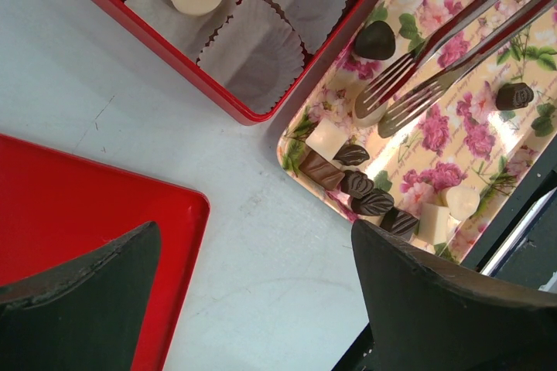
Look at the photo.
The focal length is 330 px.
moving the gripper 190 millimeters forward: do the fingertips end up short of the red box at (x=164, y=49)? No
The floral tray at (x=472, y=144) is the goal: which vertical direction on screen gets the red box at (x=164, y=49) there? down
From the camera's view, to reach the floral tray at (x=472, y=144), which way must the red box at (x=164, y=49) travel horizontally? right
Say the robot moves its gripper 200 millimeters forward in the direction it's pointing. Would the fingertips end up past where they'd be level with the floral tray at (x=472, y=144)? Yes
